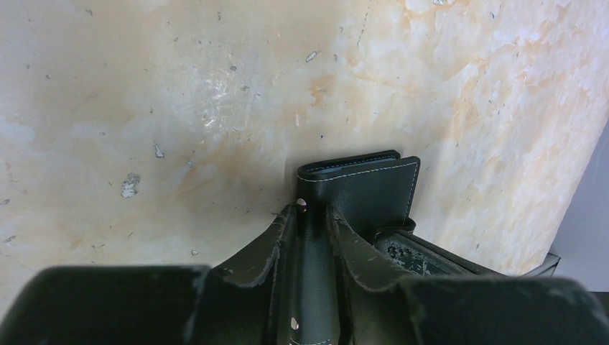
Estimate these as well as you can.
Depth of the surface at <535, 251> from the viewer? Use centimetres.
45.2
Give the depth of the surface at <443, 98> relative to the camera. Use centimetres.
19.5
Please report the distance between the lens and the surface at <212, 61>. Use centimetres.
10.9
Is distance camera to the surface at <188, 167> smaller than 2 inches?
no
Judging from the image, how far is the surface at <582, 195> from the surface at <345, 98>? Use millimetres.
547
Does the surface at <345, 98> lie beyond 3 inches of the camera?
yes
